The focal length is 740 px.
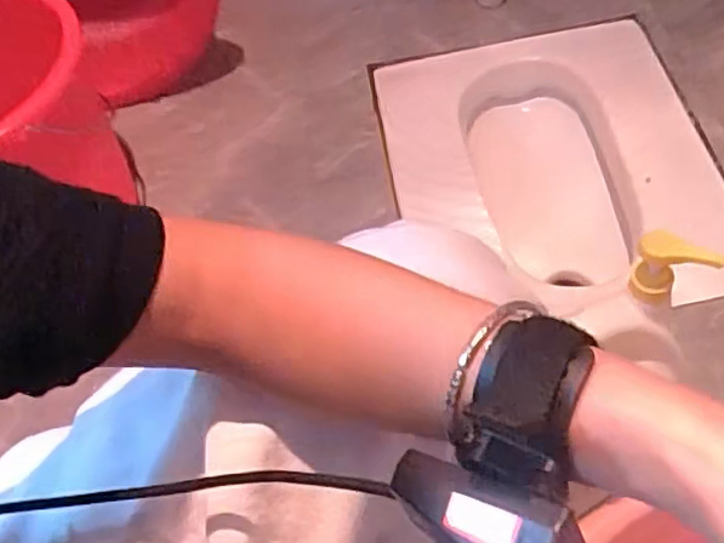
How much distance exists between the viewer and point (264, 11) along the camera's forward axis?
1338 millimetres

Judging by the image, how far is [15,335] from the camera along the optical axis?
0.929 ft

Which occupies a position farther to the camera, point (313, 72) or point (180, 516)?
point (313, 72)

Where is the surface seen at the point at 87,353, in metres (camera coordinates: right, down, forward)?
(-0.102, 0.031, 0.296)

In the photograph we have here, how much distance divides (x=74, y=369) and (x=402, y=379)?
0.125 metres

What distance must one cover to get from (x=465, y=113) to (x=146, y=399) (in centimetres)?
82.9

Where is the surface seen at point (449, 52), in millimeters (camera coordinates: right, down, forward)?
(142, -355, 1174)

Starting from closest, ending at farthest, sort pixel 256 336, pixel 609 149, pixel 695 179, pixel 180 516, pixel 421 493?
pixel 421 493
pixel 256 336
pixel 180 516
pixel 695 179
pixel 609 149

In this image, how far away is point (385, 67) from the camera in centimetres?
116.6

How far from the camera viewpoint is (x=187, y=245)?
304 mm

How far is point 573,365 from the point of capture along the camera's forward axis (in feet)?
0.778

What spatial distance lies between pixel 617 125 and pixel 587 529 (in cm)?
65.7

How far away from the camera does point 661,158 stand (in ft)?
3.264

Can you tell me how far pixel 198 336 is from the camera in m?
0.303

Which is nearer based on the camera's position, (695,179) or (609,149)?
(695,179)

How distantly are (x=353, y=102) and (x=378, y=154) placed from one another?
101 mm

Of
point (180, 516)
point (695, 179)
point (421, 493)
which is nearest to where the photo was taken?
point (421, 493)

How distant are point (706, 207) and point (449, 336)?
0.789 metres

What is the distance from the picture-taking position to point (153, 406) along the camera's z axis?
0.393 m

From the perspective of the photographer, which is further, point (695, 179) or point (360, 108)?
point (360, 108)

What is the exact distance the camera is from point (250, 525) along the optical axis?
1.161ft

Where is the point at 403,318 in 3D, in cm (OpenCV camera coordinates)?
(1.6, 1.7, 27.4)

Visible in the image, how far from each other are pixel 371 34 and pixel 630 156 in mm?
468
